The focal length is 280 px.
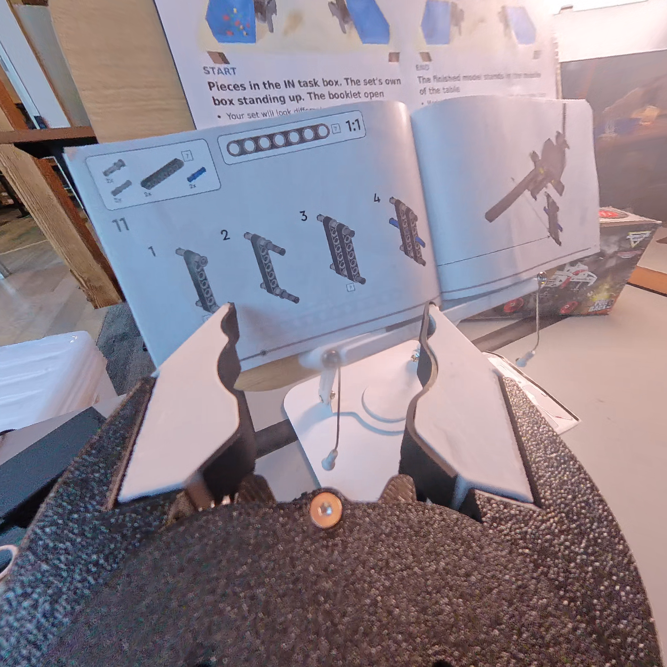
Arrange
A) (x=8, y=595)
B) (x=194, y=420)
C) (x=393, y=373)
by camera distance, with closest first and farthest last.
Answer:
(x=8, y=595)
(x=194, y=420)
(x=393, y=373)

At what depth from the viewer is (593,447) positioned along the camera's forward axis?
0.28m

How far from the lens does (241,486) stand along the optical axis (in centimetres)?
6.2

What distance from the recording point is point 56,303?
2174mm

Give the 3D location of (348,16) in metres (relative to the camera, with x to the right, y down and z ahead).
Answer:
(0.009, -0.185, 0.163)

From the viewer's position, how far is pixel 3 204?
4.91m

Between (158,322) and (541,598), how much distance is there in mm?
172

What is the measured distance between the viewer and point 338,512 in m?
0.05

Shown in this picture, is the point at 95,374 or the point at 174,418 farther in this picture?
the point at 95,374

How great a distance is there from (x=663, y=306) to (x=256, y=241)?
0.65 meters

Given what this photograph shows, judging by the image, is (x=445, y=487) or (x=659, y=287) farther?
(x=659, y=287)

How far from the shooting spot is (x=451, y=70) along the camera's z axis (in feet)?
0.63

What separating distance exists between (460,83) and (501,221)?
0.325ft

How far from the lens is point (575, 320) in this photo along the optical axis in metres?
0.44

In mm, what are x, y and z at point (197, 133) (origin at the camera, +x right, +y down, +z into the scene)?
(-68, -99, 139)

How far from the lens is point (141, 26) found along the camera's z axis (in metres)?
0.13

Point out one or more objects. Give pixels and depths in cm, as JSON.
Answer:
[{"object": "white stand", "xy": [346, 415], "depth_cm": 32.8}, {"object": "grey table", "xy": [613, 379], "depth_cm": 34.5}, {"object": "toy set box", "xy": [595, 285], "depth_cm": 41.7}, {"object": "open instruction booklet", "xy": [281, 223], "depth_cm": 15.5}, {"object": "printed sheet", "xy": [303, 83], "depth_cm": 15.7}]

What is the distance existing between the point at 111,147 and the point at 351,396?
29.9 centimetres
